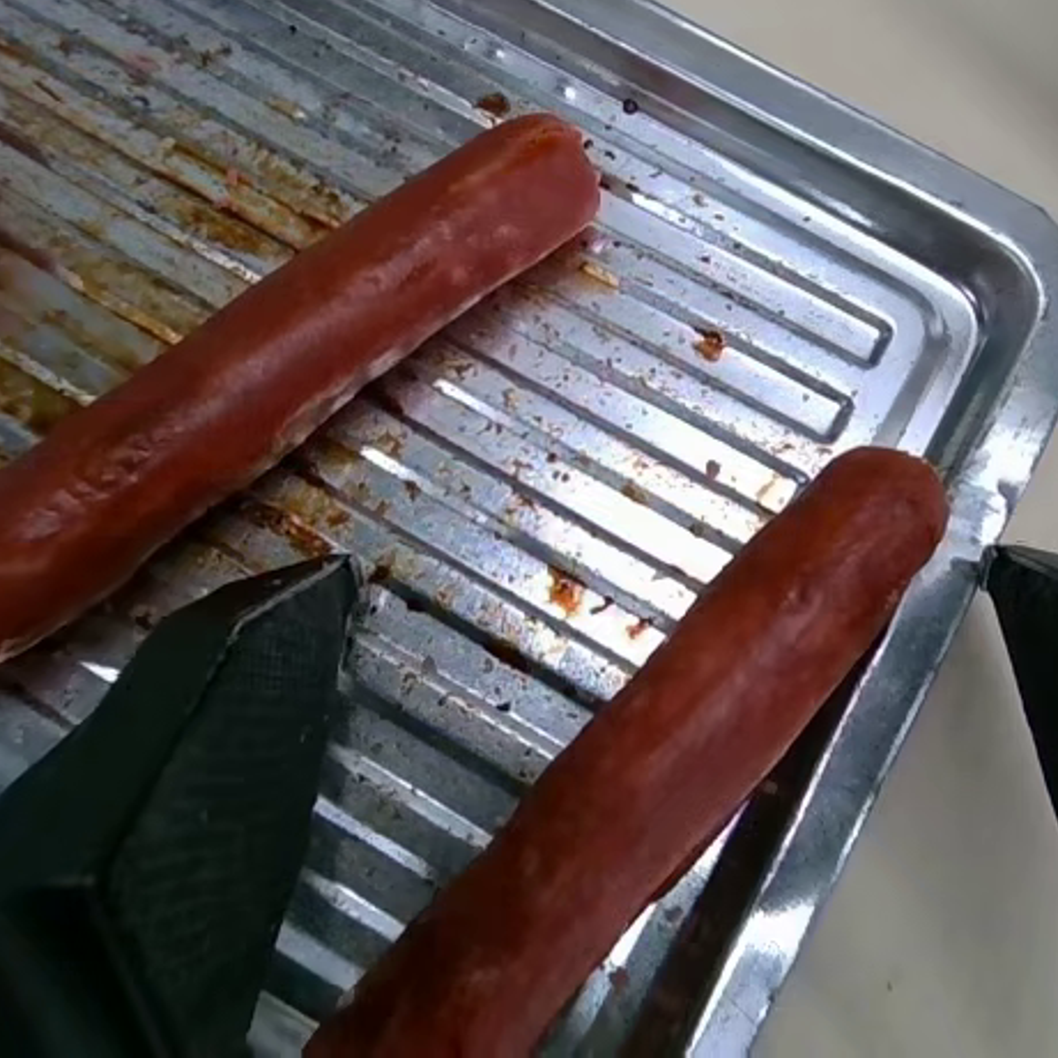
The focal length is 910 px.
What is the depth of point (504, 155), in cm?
10.7
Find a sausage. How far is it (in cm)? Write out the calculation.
Pixel: (672, 762)
Edge pixels: (581, 730), (710, 842)
Span in pixels = √((710 - 581)² + (842 - 730)²) = 171 px
Actual span ≈ 1.6 cm
Distance = focal length × actual span / span in pixels = 910 × 1.6 / 171 = 8.5 cm
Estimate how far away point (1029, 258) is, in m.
0.120
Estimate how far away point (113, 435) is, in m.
0.091
